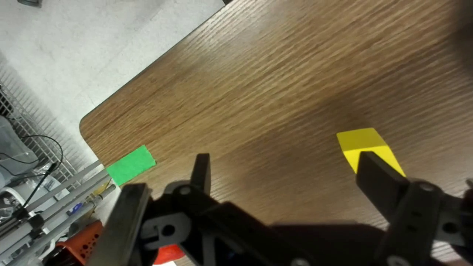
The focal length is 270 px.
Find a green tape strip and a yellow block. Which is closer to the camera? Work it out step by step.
Green tape strip: at (138, 161), depth ≈ 28.0 cm
Yellow block: at (358, 140), depth ≈ 19.7 cm
Comparison: 19.7 < 28.0
Closer to the camera: yellow block
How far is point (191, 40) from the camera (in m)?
0.23
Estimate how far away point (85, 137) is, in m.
0.29
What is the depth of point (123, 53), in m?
1.01
